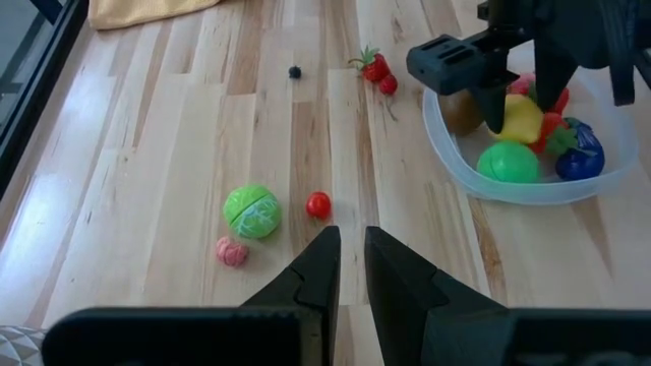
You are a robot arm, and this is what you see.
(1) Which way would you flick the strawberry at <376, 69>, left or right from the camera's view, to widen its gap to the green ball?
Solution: right
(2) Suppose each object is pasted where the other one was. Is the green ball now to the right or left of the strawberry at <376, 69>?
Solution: right
